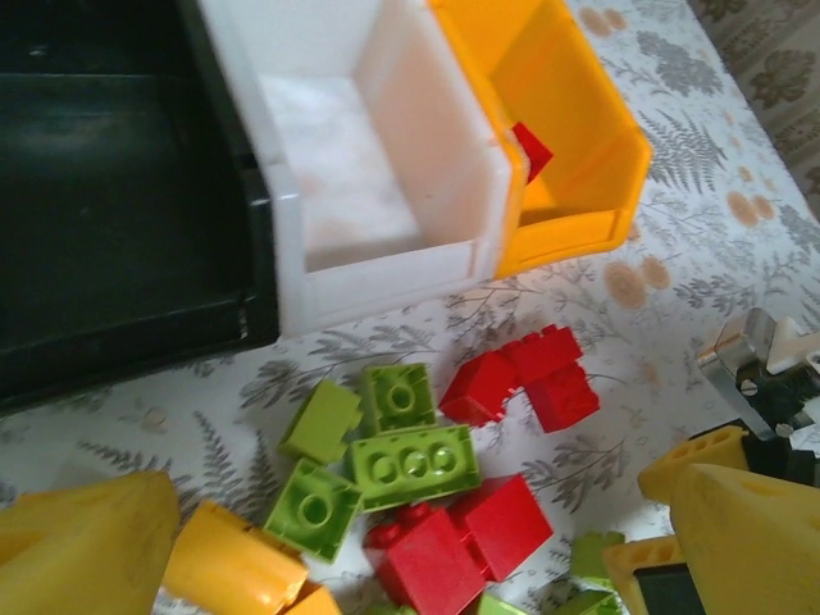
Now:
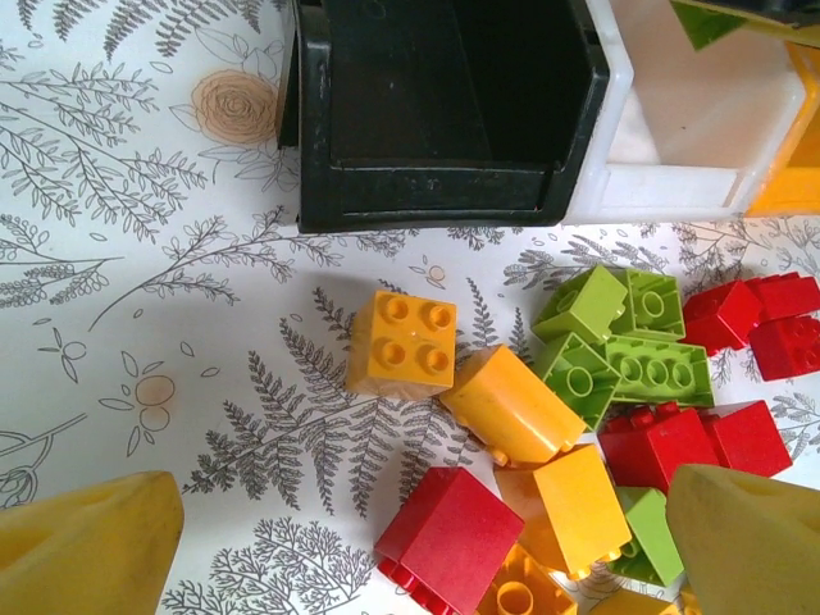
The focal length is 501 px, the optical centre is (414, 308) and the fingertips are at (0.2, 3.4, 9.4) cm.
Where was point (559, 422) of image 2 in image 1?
[275, 577]
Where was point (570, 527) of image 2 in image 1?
out of view
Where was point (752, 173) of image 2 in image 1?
[485, 243]
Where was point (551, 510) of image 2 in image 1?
out of view
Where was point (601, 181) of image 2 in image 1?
[308, 293]
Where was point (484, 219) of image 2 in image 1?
[184, 360]
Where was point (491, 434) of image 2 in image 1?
[208, 605]
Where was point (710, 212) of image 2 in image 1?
[455, 286]
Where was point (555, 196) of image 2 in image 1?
[257, 320]
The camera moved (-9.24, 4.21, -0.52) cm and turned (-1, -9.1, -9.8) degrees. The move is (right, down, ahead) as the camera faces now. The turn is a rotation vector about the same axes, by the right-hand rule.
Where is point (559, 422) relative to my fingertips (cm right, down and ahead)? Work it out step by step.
Same point in image 1: (275, 577)
Lens distortion: small
With the camera's turn undone = (275, 577) rotated by (1, 9.1, 9.8) degrees = (318, 537)
Shift in x = 318 - 559 = -241 px
Pixels from centre = 318 - 414 = -96 px
Depth = (focal length × move right - pixels from centre × move ahead) / shift = (501 × (-9.24) - (-96) × (-0.52)) / (-241) = (-4629.24 - 49.92) / (-241) = -4679.16 / (-241) = 19.4 cm
Right of the camera = (x - centre x) × depth / focal length = (559 - 414) × 19.4 / 501 = 5.6 cm
Down from the camera = (y - centre y) × depth / focal length = (422 - 308) × 19.4 / 501 = 4.4 cm
From the fingertips = (right, down, depth) - fingertips = (5.6, 4.4, 19.4) - (0.2, 3.4, 9.4) = (5.4, 1.0, 10.0) cm
If I closed now, would that point be between the fingertips? no
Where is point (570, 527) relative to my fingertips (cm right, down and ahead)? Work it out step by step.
Same point in image 1: out of view, so can't triangulate
Estimated depth ≈ 18.3 cm
Right of the camera = (x - centre x) × depth / focal length = (570 - 414) × 18.3 / 501 = 5.7 cm
Down from the camera = (y - centre y) × depth / focal length = (527 - 308) × 18.3 / 501 = 8.0 cm
From the fingertips = (right, down, depth) - fingertips = (5.7, 8.0, 18.3) - (0.2, 3.4, 9.4) = (5.5, 4.6, 8.9) cm
If I closed now, would that point be between the fingertips? no
